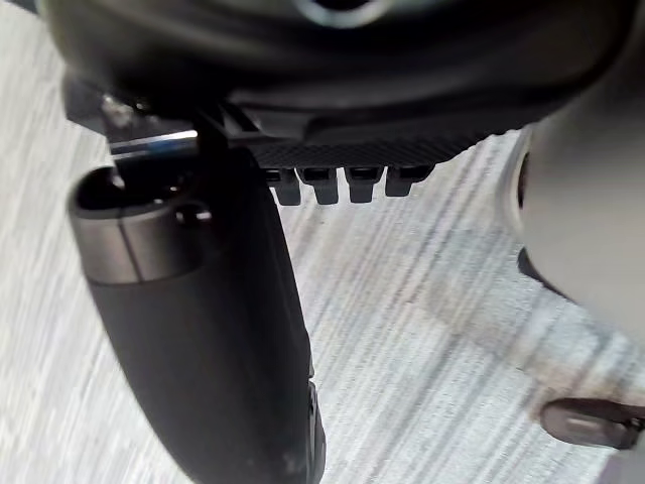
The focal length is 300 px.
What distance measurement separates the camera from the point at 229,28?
0.041m

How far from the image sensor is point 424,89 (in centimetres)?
5.0

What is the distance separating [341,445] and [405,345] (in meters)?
0.257

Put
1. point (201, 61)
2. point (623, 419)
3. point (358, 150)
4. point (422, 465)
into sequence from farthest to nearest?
point (422, 465) > point (623, 419) > point (358, 150) > point (201, 61)

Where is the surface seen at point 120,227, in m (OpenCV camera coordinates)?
(-0.030, -0.003, 0.044)

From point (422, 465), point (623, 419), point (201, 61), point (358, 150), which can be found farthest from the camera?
point (422, 465)

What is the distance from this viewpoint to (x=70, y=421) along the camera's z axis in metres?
1.236

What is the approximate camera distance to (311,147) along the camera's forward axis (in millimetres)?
70

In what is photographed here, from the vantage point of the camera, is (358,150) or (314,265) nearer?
(358,150)

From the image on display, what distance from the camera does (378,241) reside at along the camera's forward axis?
0.630 m

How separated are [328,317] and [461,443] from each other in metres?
0.329

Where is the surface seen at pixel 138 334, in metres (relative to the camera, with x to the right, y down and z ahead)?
(-0.031, 0.015, 0.050)

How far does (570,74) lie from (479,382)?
0.585 m

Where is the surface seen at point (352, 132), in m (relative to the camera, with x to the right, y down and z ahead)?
(0.005, -0.022, 0.061)

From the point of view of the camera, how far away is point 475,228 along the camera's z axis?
545 millimetres

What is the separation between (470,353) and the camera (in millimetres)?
533

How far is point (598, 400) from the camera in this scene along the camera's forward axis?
45.4cm

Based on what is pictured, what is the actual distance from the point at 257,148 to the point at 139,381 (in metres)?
0.050

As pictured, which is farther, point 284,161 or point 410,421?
point 410,421

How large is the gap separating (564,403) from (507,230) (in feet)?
0.932

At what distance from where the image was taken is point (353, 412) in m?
0.624

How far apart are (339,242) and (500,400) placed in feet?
1.346
